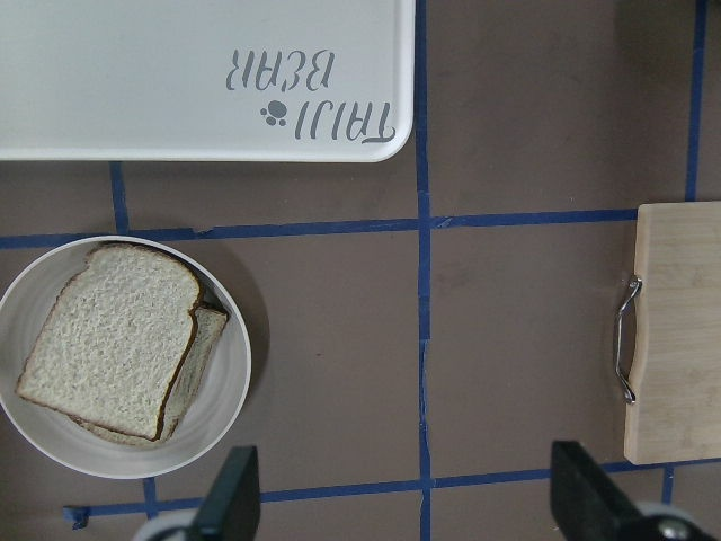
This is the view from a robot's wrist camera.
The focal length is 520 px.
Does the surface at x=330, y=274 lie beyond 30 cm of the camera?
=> yes
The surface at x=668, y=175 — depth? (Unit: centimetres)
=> Estimated at 45.1 cm.
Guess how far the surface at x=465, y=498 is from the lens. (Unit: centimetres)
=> It's about 48.4 cm away.
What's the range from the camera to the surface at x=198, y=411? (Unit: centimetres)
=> Its depth is about 44.2 cm.
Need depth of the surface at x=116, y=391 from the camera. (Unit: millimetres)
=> Approximately 386 mm.
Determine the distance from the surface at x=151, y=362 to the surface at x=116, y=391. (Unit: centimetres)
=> About 3.2 cm apart.
